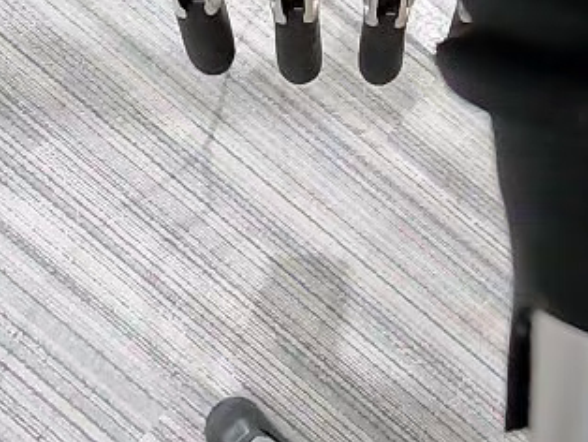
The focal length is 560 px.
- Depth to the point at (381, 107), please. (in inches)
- 24.6 in.
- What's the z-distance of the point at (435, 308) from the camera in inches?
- 23.3 in.
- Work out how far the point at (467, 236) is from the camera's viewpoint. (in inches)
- 23.9 in.
